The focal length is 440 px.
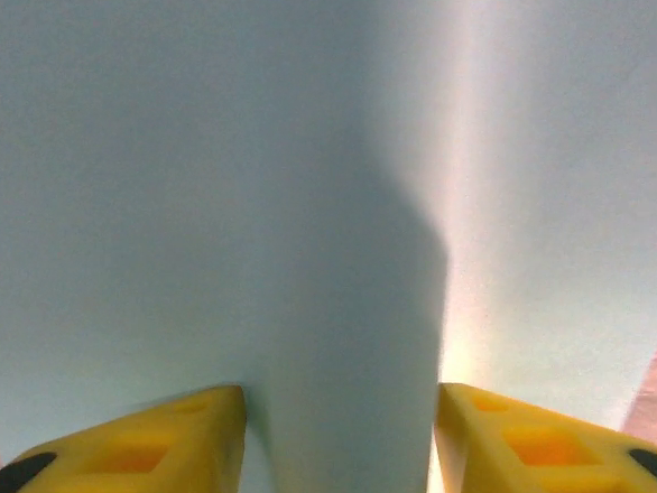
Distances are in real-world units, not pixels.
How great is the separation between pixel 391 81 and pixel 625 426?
0.100m

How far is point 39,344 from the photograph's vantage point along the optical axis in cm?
9.1

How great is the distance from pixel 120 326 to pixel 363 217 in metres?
0.055

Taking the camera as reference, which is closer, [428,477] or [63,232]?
[63,232]

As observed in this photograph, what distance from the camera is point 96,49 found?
72 mm

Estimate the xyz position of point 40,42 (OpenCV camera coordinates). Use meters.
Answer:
(-0.047, -0.034, 0.072)

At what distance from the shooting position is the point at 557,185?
3.30 inches

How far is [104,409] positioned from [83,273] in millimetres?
33

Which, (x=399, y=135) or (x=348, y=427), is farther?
(x=348, y=427)

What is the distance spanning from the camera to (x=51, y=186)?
0.262ft

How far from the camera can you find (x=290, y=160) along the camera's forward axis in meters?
0.080

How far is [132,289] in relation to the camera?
8.8 cm

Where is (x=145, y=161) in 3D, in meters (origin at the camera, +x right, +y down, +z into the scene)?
(-0.033, -0.015, 0.079)

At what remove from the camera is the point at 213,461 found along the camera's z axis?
0.230ft

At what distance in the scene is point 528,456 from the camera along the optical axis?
0.235 feet

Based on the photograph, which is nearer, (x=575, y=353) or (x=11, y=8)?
(x=11, y=8)

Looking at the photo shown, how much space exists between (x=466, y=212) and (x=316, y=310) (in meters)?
0.036

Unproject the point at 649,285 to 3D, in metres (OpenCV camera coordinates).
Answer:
(0.069, 0.008, 0.092)

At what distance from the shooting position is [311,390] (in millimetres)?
98

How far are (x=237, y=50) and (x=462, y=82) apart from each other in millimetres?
39

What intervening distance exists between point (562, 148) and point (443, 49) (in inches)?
1.16
